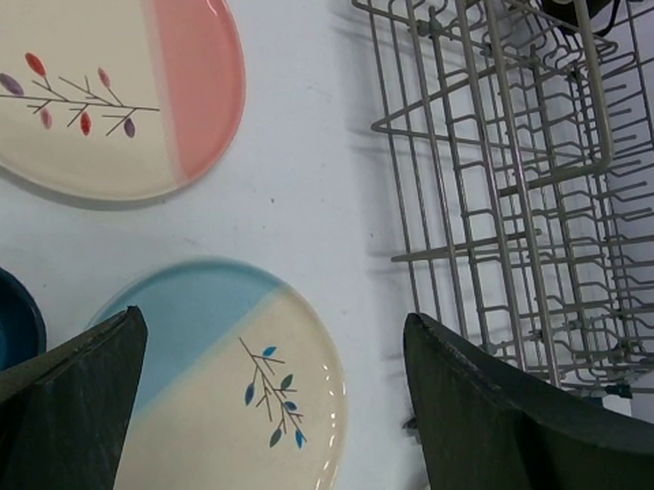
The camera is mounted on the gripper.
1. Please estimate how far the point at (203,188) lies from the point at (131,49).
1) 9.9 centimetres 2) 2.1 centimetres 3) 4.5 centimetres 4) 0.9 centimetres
1
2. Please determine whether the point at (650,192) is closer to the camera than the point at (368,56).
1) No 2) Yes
1
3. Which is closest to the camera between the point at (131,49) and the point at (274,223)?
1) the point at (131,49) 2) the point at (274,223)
1
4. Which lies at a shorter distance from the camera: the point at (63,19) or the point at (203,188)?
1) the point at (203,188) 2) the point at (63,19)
2
